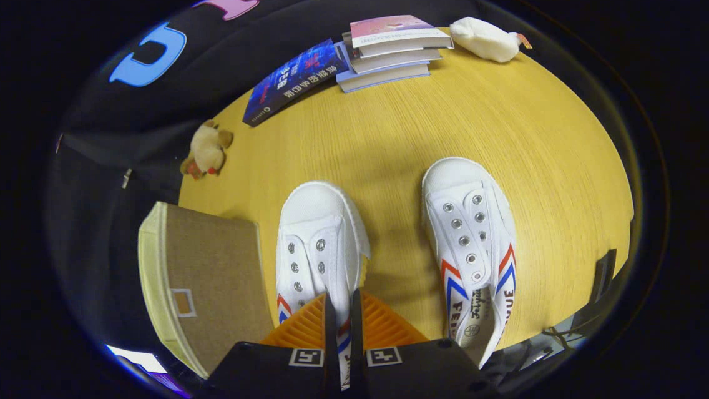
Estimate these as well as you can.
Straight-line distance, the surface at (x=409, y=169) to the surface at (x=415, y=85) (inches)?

7.1 inches

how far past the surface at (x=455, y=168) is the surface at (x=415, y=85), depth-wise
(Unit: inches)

4.1 inches

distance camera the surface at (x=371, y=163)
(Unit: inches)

10.2 inches

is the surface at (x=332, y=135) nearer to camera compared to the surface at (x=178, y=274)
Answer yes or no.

No

